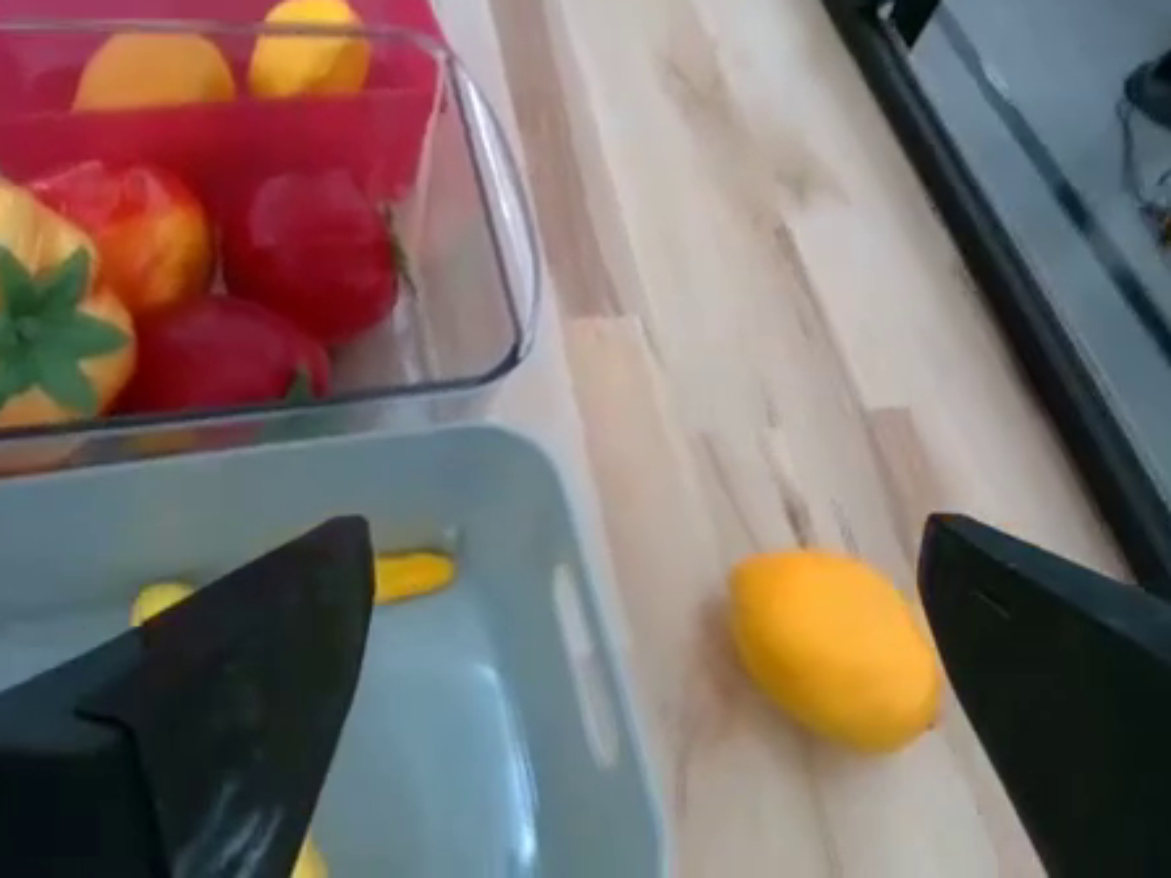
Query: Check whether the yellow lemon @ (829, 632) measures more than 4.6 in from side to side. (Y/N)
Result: N.
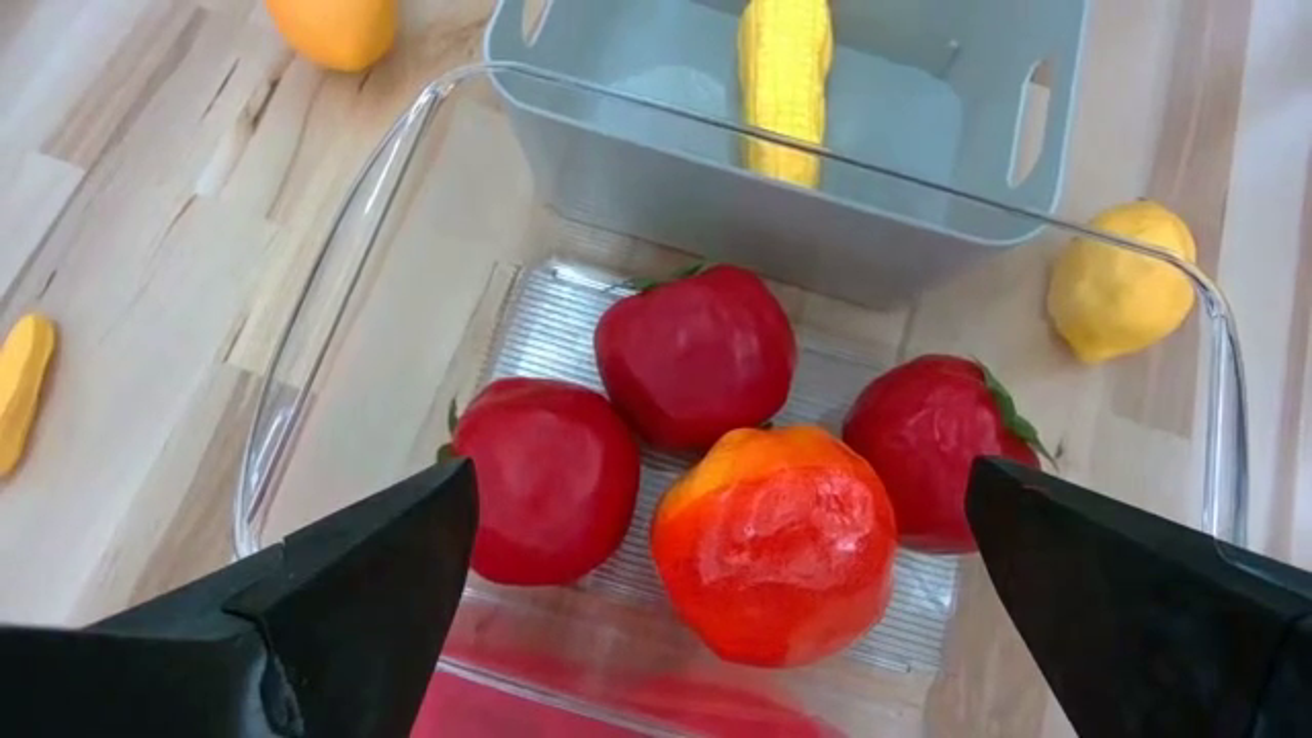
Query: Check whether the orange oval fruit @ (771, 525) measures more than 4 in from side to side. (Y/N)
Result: N.
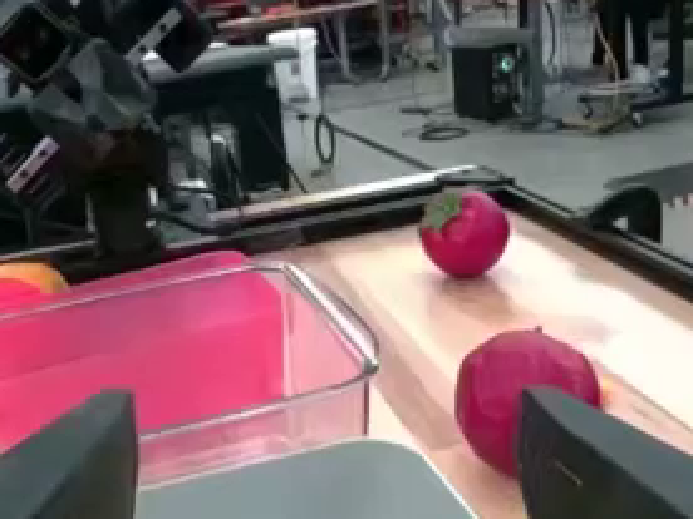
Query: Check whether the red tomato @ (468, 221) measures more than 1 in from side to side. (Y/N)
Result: Y.
